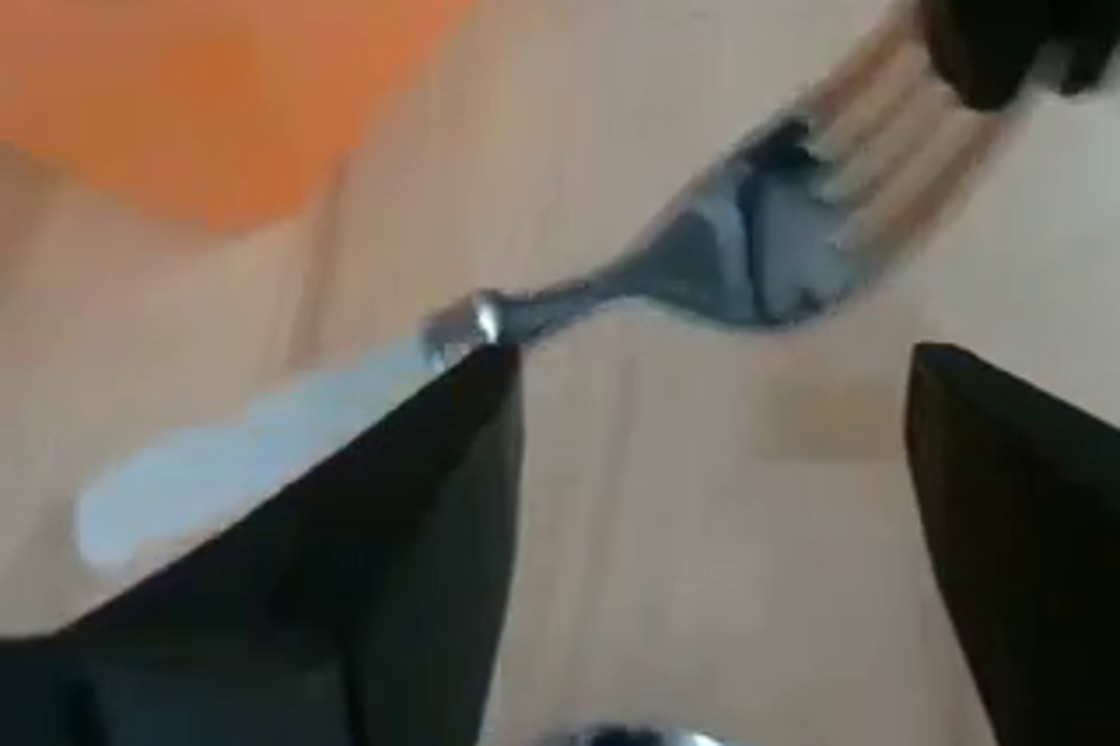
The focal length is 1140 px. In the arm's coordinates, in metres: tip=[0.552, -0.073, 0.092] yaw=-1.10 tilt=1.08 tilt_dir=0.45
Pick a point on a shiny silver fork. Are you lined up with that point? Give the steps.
Shiny silver fork: at (792, 222)
Where the gripper would land, going straight down: (682, 696)
Gap right in the picture ≈ 0.005 m
Gap up in the picture ≈ 0.017 m
Picture right, in the arm's axes = (cos(yaw), sin(yaw)) = (cos(-1.10), sin(-1.10)) = (0.454, -0.891)
Picture up, in the arm's axes = (-sin(yaw), cos(yaw)) = (0.891, 0.454)
Move = gap right × picture right + gap up × picture up = 0.005 × (0.454, -0.891) + 0.017 × (0.891, 0.454) = (0.017, 0.003) m
Goal = tip + move = (0.552, -0.073) + (0.017, 0.003) = (0.569, -0.070) m
Length of the move = √(0.017² + 0.003²) = 0.017 m
Lined up (within 0.02 m)? 0.017 < 0.02, so yes
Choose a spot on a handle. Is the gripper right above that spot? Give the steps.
Handle: at (208, 467)
Where the gripper would land, going straight down: (682, 696)
Gap right in the picture ≈ -0.079 m
Gap up in the picture ≈ 0.035 m
Picture right, in the arm's axes = (cos(yaw), sin(yaw)) = (cos(-1.10), sin(-1.10)) = (0.454, -0.891)
Picture up, in the arm's axes = (-sin(yaw), cos(yaw)) = (0.891, 0.454)
Move = gap right × picture right + gap up × picture up = -0.079 × (0.454, -0.891) + 0.035 × (0.891, 0.454) = (-0.005, 0.086) m
Goal = tip + move = (0.552, -0.073) + (-0.005, 0.086) = (0.547, 0.013) m
Length of the move = √((-0.005)² + 0.086²) = 0.086 m
Lined up (within 0.02 m)? 0.086 ≥ 0.02, so no
